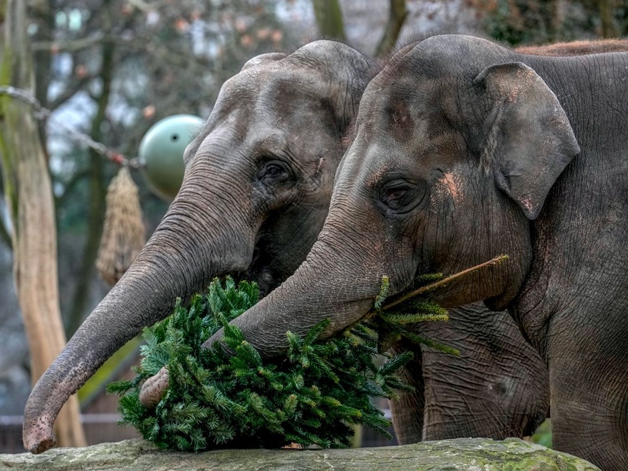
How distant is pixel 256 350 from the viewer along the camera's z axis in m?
8.26

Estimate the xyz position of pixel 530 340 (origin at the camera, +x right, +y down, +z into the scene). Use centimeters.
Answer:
(96, 47, 907)

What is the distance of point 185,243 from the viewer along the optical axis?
10.5 meters

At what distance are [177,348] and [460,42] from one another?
2.04 meters

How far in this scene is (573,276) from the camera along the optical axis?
27.8 feet

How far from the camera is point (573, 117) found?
8829mm

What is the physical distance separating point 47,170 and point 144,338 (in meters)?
10.6

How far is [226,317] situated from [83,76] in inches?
1117

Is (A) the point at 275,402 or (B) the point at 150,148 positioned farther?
(B) the point at 150,148

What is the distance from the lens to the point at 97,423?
32.1 meters

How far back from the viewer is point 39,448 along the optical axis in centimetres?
823

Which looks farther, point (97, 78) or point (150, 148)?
point (97, 78)

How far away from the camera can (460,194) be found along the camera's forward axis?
346 inches

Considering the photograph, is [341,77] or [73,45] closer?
[341,77]

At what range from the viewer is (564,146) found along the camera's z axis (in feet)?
27.6

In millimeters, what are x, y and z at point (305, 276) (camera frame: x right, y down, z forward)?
(-37, 173, 8576)

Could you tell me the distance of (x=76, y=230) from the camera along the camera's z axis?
44297mm

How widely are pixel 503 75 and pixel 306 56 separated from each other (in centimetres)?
301

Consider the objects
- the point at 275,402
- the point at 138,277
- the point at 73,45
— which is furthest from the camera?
the point at 73,45

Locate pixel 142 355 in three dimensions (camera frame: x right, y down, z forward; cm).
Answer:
(-77, 54, 917)

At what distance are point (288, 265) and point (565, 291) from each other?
3.09 metres

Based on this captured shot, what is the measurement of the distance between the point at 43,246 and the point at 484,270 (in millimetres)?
10809

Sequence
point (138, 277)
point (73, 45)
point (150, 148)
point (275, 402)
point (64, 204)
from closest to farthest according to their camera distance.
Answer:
point (275, 402) → point (138, 277) → point (150, 148) → point (73, 45) → point (64, 204)
